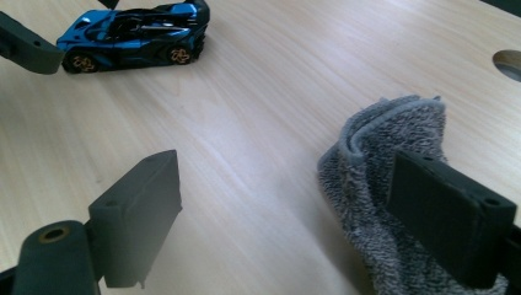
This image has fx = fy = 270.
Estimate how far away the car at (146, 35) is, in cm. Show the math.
True size ~ 14.0 cm
Edges: (56, 43), (205, 30)
Size in pixels = sqrt((205 - 56)**2 + (43 - 30)**2) = 150 px
Depth = focal length * true size / size in pixels = 270 * 14.0 / 150 = 25.2 cm
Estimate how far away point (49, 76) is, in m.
0.254
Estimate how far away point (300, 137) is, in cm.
21.5
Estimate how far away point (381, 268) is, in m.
0.131
